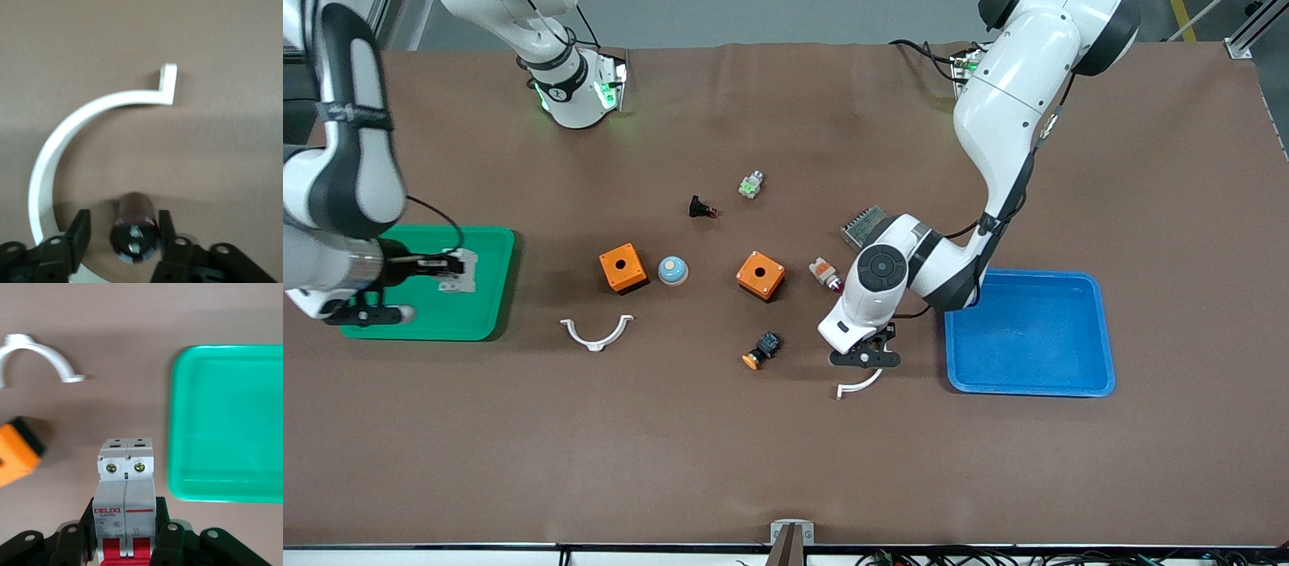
How far off is the spot at pixel (30,124) from whoever took this picture? Give it in inches. Answer in JSON.
=> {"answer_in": 6.7}
I need to know which is nearer the camera, the spot at pixel (111,152) or the capacitor near (135,226). Answer in JSON.
=> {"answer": "capacitor near (135,226)"}
depth check: the spot at pixel (204,29) vs the spot at pixel (161,267), which is farther
Answer in JSON.
=> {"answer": "spot at pixel (204,29)"}
I'd like to know the distance between the spot at pixel (163,160) and the capacitor near (135,226). Give it in inches. Answer in JSON.
=> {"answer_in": 2.4}
